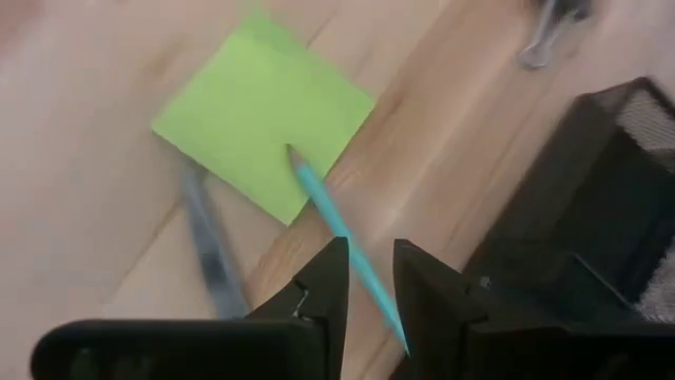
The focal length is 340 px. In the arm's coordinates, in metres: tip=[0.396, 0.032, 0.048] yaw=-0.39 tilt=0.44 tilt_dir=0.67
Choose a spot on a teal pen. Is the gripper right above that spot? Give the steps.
Teal pen: at (338, 228)
Where the gripper would land: (333, 232)
Gap right in the picture ≈ 0.002 m
Gap up in the picture ≈ 0.002 m
Picture right, in the arm's axes = (cos(yaw), sin(yaw)) = (cos(-0.39), sin(-0.39)) = (0.925, -0.380)
Picture up, in the arm's axes = (-sin(yaw), cos(yaw)) = (0.380, 0.925)
Move = gap right × picture right + gap up × picture up = 0.002 × (0.925, -0.380) + 0.002 × (0.380, 0.925) = (0.003, 0.001) m
New position = tip + move = (0.396, 0.032) + (0.003, 0.001) = (0.399, 0.033) m
Length of the move = √(0.003² + 0.001²) = 0.003 m
Lined up (within 0.02 m)? 0.003 < 0.02, so yes
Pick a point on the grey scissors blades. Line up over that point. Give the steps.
Grey scissors blades: at (206, 253)
Where the gripper would land: (333, 232)
Gap right in the picture ≈ -0.059 m
Gap up in the picture ≈ -0.009 m
Picture right, in the arm's axes = (cos(yaw), sin(yaw)) = (cos(-0.39), sin(-0.39)) = (0.925, -0.380)
Picture up, in the arm's axes = (-sin(yaw), cos(yaw)) = (0.380, 0.925)
Move = gap right × picture right + gap up × picture up = -0.059 × (0.925, -0.380) + (-0.009) × (0.380, 0.925) = (-0.058, 0.014) m
New position = tip + move = (0.396, 0.032) + (-0.058, 0.014) = (0.338, 0.046) m
Length of the move = √((-0.058)² + 0.014²) = 0.060 m
Lined up before the move (within 0.02 m)? 0.060 ≥ 0.02, so no
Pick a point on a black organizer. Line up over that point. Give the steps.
Black organizer: at (591, 211)
Where the gripper would land: (333, 232)
Gap right in the picture ≈ 0.157 m
Gap up in the picture ≈ 0.009 m
Picture right, in the arm's axes = (cos(yaw), sin(yaw)) = (cos(-0.39), sin(-0.39)) = (0.925, -0.380)
Picture up, in the arm's axes = (-sin(yaw), cos(yaw)) = (0.380, 0.925)
Move = gap right × picture right + gap up × picture up = 0.157 × (0.925, -0.380) + 0.009 × (0.380, 0.925) = (0.149, -0.051) m
New position = tip + move = (0.396, 0.032) + (0.149, -0.051) = (0.545, -0.019) m
Length of the move = √(0.149² + (-0.051)²) = 0.157 m
Lined up before the move (within 0.02 m)? 0.157 ≥ 0.02, so no
